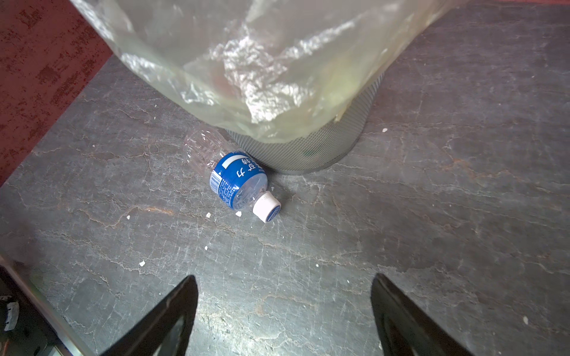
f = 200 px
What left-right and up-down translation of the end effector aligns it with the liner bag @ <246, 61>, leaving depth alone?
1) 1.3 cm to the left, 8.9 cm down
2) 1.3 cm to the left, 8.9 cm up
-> 2)
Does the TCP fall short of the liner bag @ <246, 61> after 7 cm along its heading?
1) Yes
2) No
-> 2)
